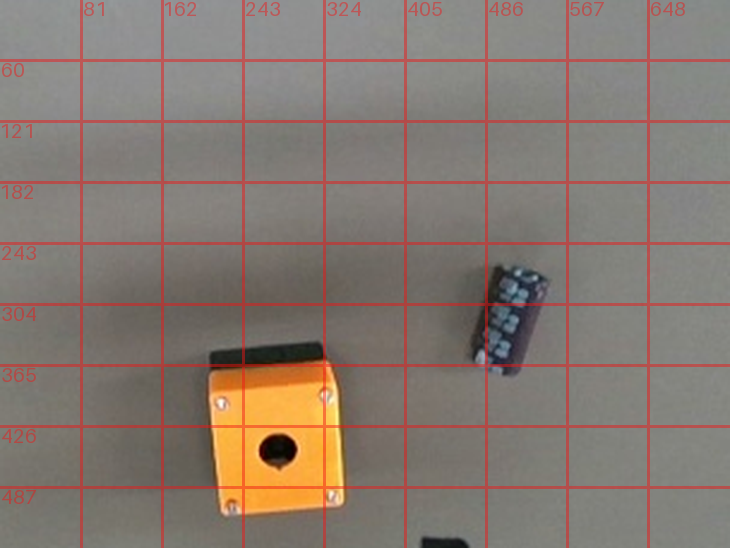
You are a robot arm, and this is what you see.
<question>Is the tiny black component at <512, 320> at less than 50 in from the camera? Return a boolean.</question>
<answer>true</answer>
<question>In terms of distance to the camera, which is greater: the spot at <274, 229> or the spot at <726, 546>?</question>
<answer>the spot at <726, 546></answer>
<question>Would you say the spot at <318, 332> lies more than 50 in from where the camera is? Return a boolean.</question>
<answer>false</answer>
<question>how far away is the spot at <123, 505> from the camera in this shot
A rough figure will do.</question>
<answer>24 in</answer>
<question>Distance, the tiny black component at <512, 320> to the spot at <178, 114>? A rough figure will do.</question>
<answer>9 in</answer>
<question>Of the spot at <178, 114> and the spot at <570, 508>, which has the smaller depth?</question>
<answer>the spot at <178, 114></answer>
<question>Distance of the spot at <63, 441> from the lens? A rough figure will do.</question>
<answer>23 in</answer>
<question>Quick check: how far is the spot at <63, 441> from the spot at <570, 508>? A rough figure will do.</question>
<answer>13 in</answer>
